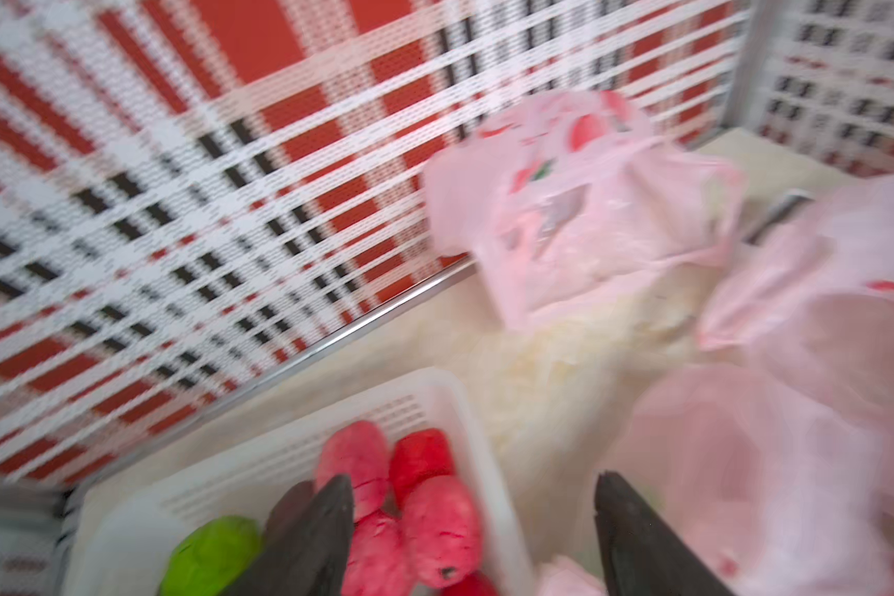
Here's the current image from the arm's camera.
<question>Compared with the jaws, is the white basket at (455, 388) on the left or the right?</question>
<answer>Left.</answer>
<question>Side offset from my fingertips to the green apple at (209, 553)?</question>
<answer>Left 19.6 cm.</answer>
<question>Gripper frame: the green apple at (209, 553)'s up/down offset from the tool axis?</question>
<answer>Down 19.4 cm.</answer>
<question>With 8 cm more along my pointing direction, would I still be short of the white basket at (455, 388)?</question>
<answer>Yes.</answer>
